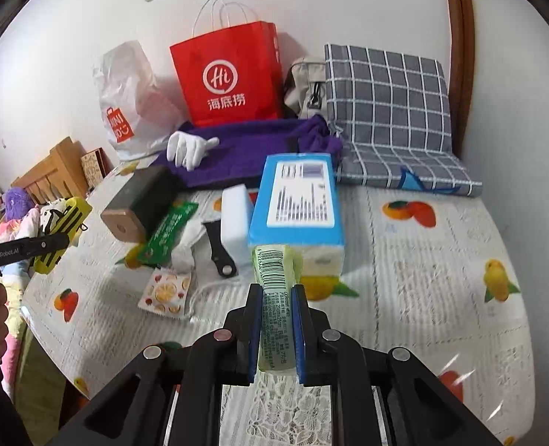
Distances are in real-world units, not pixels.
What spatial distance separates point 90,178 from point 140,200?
2.756 ft

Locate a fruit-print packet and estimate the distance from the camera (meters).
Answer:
[166,292], 0.233 meters

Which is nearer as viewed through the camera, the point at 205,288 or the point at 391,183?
the point at 205,288

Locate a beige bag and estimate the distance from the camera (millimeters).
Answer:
(305, 88), 441 millimeters

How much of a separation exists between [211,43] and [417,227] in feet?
1.741

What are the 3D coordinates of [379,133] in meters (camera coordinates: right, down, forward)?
(0.203, -0.175, 0.385)

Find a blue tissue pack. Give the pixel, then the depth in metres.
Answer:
(298, 207), 0.228 metres

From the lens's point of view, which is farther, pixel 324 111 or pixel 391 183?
pixel 324 111

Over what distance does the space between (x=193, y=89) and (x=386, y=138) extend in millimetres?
450

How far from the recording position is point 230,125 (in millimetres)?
496

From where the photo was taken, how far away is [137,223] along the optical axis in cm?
28.2

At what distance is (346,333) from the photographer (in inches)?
7.27

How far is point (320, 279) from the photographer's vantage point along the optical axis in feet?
0.756

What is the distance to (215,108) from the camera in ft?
1.618

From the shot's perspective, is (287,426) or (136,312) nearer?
(287,426)

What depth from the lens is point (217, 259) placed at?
0.262m

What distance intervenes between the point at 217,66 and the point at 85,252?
0.470 m

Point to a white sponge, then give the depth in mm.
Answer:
(234, 222), 231 mm

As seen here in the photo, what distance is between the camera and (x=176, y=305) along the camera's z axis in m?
0.220

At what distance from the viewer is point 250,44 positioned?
370mm

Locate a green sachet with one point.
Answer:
[167,233]

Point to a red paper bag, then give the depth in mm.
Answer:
(231,77), 429 mm

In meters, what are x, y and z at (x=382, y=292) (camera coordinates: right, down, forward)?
(0.110, 0.071, 0.207)
